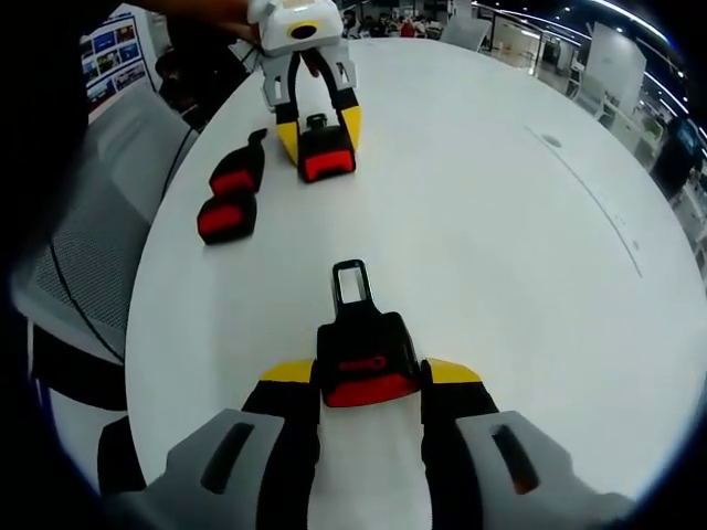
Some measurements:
<question>What's the z-distance of the surface at x=528, y=147 from the camera?
A: 14.9cm
B: 23.7cm
C: 37.6cm</question>
<answer>B</answer>
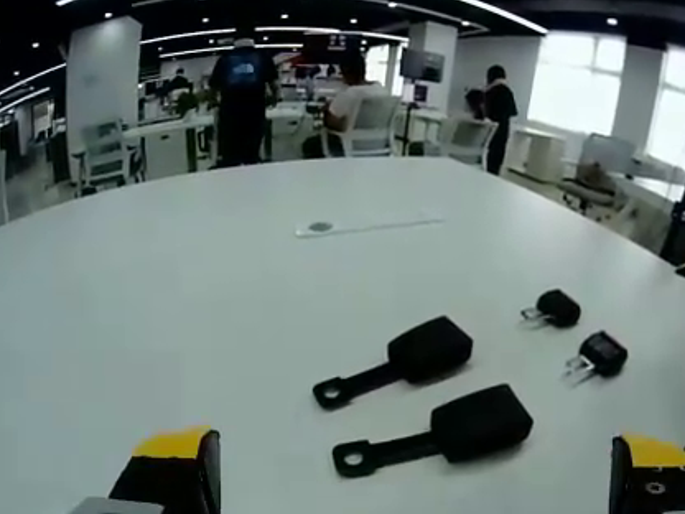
<question>What's the z-distance of the surface at x=445, y=183 from the camera?
A: 193.5cm
B: 95.5cm</question>
<answer>B</answer>
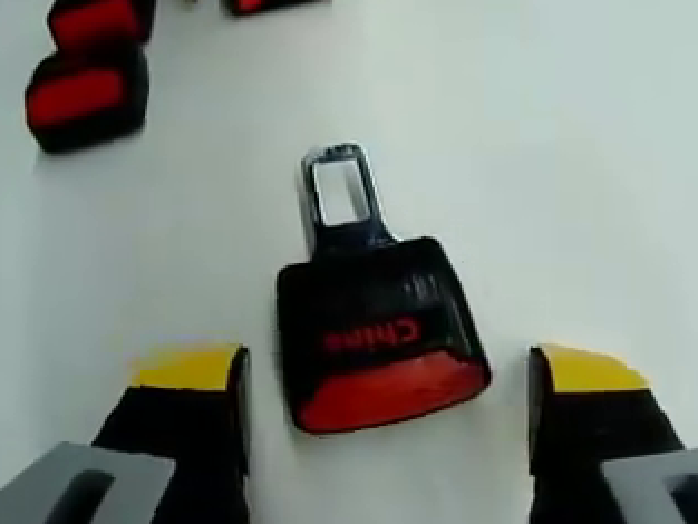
<question>What's the z-distance of the surface at x=277, y=440 from the camera?
A: 12.8cm
B: 23.2cm</question>
<answer>A</answer>
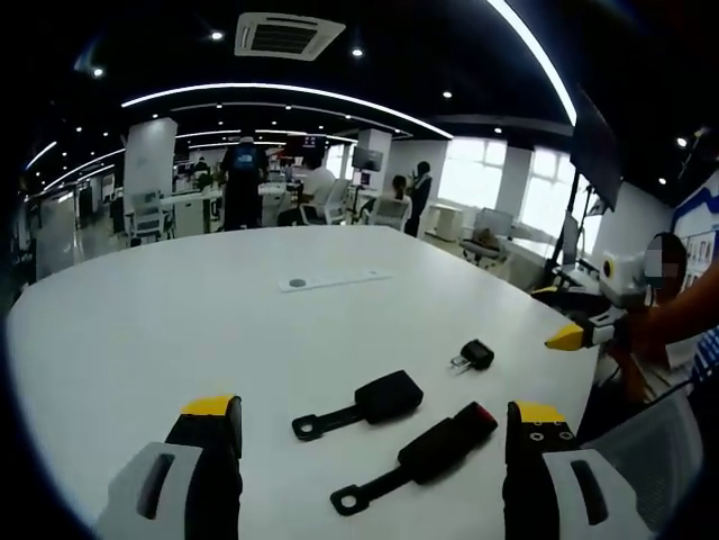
<question>What's the z-distance of the surface at x=208, y=129 from the camera?
A: 395.2cm
B: 766.3cm
C: 203.9cm
D: 1485.6cm</question>
<answer>A</answer>
